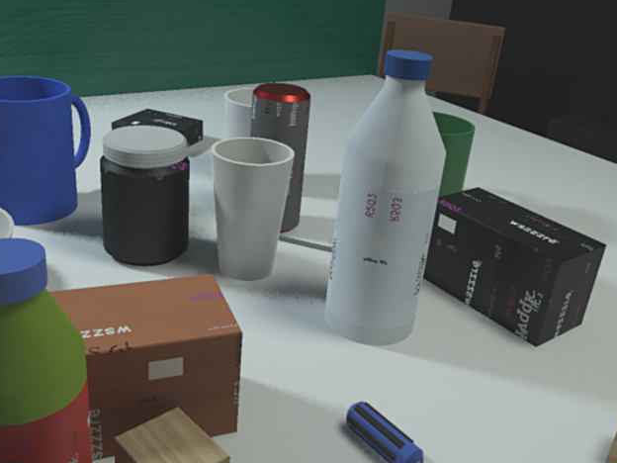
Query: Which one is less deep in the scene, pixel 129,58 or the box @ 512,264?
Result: the box @ 512,264
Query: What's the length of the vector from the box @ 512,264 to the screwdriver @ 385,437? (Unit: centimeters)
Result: roughly 19 centimetres
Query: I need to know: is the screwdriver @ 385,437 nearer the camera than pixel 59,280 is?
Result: yes
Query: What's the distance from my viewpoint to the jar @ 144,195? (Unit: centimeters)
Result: roughly 53 centimetres
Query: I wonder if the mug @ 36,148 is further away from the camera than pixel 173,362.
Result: yes
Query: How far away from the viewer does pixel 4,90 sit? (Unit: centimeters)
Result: roughly 64 centimetres
